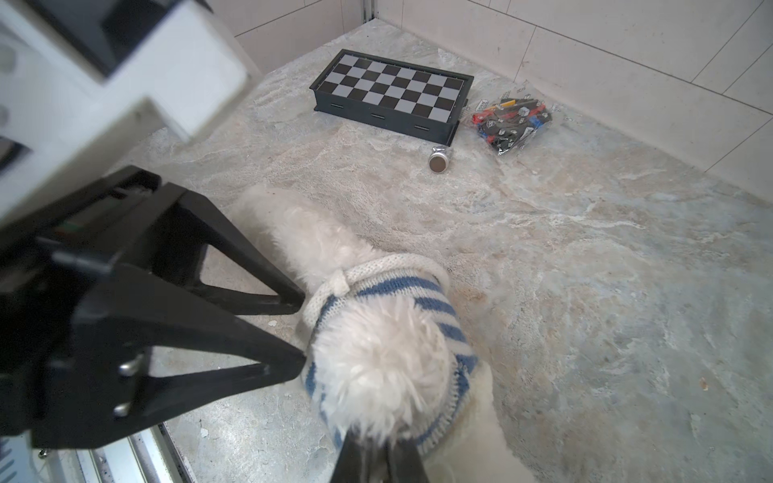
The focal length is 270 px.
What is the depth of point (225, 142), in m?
0.452
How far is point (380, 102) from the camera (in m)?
0.432
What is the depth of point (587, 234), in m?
0.351
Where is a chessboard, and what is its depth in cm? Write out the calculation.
Pixel: (398, 96)
Endpoints: (321, 73), (460, 111)
Span in the image = sqrt((460 - 321)^2 + (111 - 73)^2) = 144 px
Physical span: about 24.6 cm
Distance = focal length * physical span / span in the image = 270 * 24.6 / 144 = 46.1 cm
